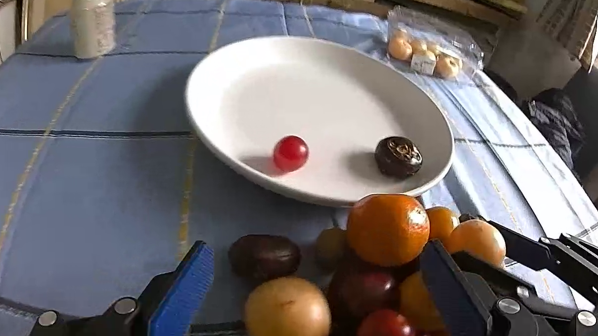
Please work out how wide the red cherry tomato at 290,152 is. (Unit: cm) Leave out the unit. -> 3
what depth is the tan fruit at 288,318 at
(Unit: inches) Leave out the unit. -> 5
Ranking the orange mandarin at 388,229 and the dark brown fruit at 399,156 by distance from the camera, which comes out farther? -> dark brown fruit
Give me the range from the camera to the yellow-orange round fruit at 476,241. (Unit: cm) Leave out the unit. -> 16
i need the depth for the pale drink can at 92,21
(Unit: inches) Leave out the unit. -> 10
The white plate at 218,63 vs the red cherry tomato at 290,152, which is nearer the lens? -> red cherry tomato
